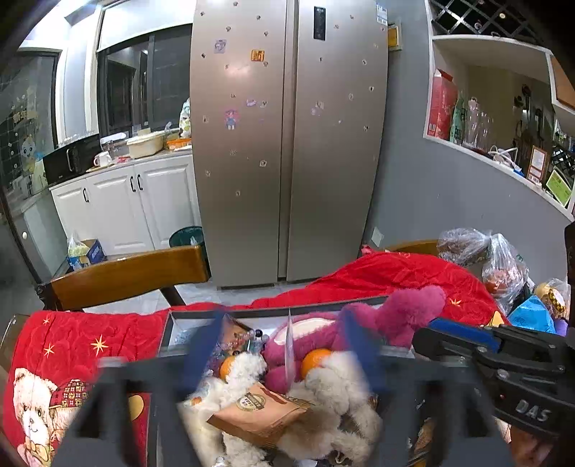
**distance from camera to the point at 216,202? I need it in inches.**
approximately 38.6 in

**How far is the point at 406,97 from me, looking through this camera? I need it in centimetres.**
approximately 73.3 cm

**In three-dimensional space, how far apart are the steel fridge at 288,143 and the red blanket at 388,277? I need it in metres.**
approximately 0.768 m

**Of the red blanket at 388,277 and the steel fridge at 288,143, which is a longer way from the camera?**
the steel fridge

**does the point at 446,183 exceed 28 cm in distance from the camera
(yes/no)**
yes

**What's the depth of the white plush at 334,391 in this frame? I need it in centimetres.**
approximately 12.4 cm

